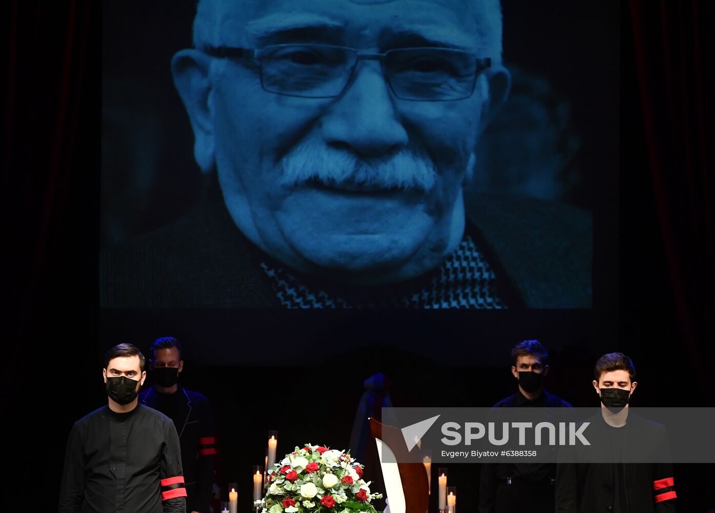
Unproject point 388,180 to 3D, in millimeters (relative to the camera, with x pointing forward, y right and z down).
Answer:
(11539, 206, -505)

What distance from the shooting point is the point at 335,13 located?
453 inches

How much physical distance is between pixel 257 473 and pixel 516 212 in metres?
3.97

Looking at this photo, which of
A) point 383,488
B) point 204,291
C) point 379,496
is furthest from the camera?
point 204,291

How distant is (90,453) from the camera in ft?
21.4

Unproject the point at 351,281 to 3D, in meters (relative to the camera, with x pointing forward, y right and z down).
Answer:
(11.49, -0.04, 0.16)

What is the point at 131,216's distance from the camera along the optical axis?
11477mm

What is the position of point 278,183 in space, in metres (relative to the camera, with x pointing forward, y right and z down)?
(11.56, -0.53, -0.49)

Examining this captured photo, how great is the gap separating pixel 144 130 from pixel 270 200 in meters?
0.96

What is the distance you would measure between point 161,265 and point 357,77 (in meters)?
1.79

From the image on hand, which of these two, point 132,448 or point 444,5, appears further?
point 444,5

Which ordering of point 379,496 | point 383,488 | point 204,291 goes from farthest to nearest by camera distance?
point 204,291
point 383,488
point 379,496

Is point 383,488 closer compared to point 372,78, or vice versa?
point 383,488

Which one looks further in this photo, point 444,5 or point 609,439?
point 444,5

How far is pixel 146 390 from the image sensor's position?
9.56m

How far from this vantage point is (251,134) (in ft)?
38.0

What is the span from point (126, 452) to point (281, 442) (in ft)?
16.0

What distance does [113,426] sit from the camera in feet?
21.7

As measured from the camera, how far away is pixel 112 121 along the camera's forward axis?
1153cm

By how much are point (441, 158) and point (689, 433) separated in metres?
2.44

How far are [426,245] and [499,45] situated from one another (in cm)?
143

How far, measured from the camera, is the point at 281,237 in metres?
11.6

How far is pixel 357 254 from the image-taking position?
1148 cm
